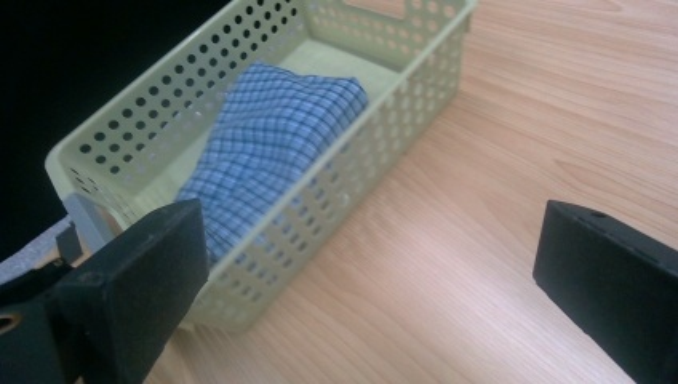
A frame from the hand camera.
Where in the image can you see the basket? Not visible? Then just say "unknown".
Answer: <384, 96>
Estimate depth: point <446, 316>. No need to be exact.
Answer: Close to 0.22 metres.
So how far away from us is point <357, 74> in this picture? No need to be exact.
Answer: Looks like 0.35 metres.
